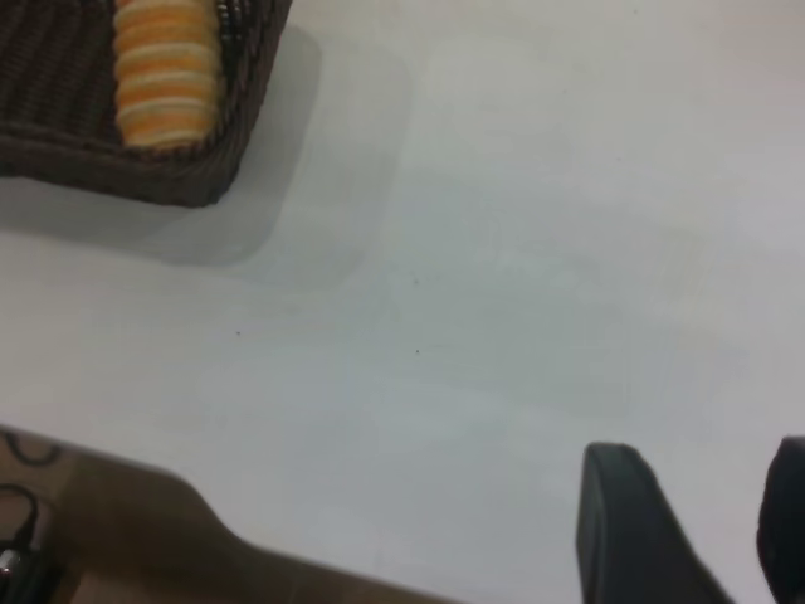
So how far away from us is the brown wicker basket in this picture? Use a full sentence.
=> Seen from the camera, the brown wicker basket lies at a depth of 499 mm.
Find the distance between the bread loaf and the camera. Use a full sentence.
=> The bread loaf lies at roughly 454 mm from the camera.
